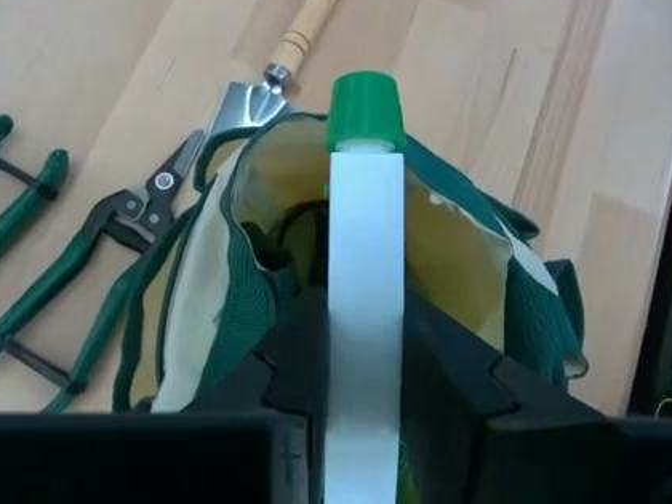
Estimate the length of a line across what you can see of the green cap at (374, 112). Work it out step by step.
Physical size ≈ 1.4 cm
Edges: (330, 112), (400, 112)
Size in the image = 400 - 330 = 70 px
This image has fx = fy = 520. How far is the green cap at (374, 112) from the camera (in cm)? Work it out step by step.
Distance from the camera = focal length × physical size / size in the image = 520 × 1.4 / 70 = 10.4 cm
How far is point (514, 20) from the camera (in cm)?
33.6
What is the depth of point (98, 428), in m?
0.035
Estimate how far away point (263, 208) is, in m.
0.156
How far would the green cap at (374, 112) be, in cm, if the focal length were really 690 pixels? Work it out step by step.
Distance from the camera = focal length × physical size / size in the image = 690 × 1.4 / 70 = 13.8 cm
